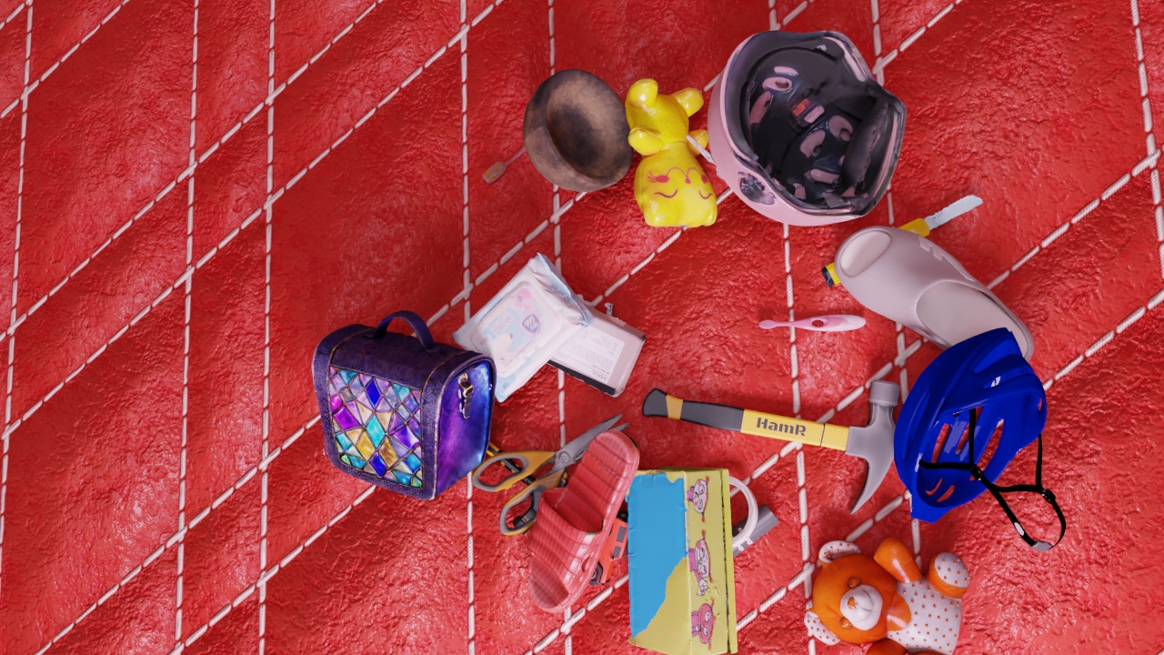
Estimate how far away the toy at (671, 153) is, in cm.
110.1
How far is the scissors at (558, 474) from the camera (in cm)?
111.0
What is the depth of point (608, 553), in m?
1.06
